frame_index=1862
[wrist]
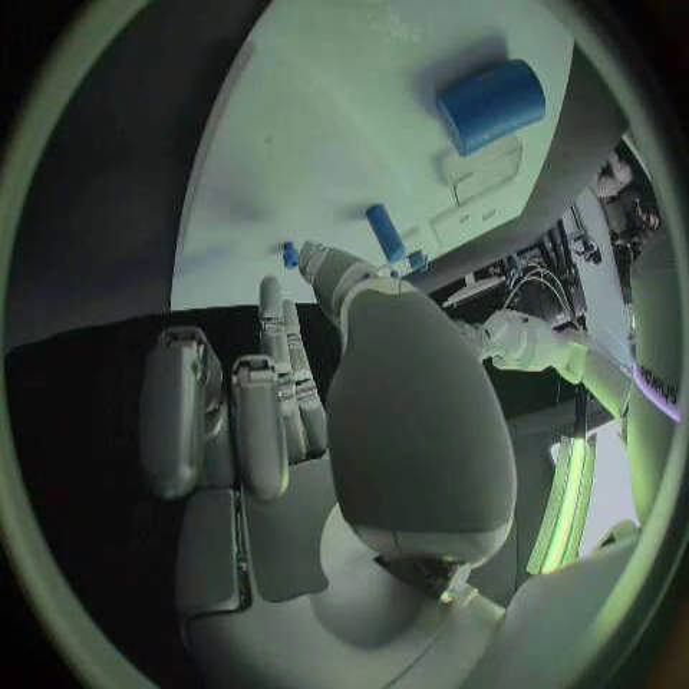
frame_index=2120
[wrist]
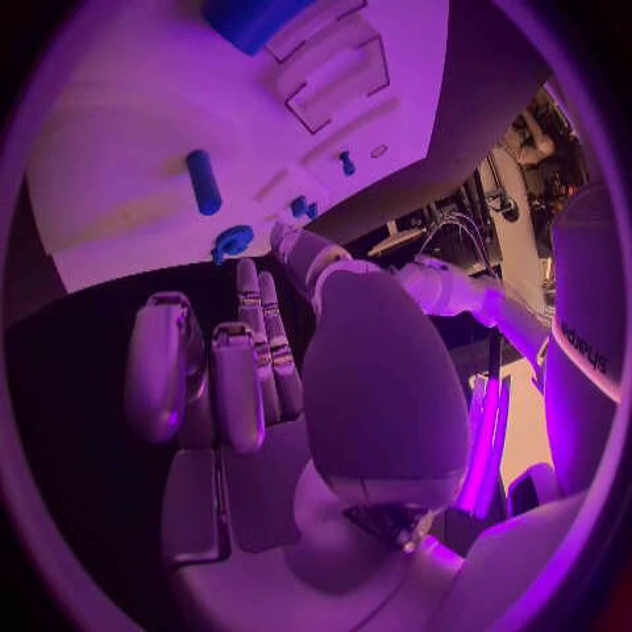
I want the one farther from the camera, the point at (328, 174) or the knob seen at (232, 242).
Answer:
the knob seen at (232, 242)
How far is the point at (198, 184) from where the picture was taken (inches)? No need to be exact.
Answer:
3 inches
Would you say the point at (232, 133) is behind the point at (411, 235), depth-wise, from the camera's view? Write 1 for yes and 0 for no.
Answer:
0
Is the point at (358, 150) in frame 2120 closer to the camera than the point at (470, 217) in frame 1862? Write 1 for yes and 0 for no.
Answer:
1
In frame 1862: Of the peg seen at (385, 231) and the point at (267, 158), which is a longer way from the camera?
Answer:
the peg seen at (385, 231)
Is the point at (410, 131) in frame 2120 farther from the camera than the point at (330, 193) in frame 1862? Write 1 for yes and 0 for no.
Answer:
1
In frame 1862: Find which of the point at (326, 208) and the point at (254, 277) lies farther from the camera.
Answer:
the point at (254, 277)
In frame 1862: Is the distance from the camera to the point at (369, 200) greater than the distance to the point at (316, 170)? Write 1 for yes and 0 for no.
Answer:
1
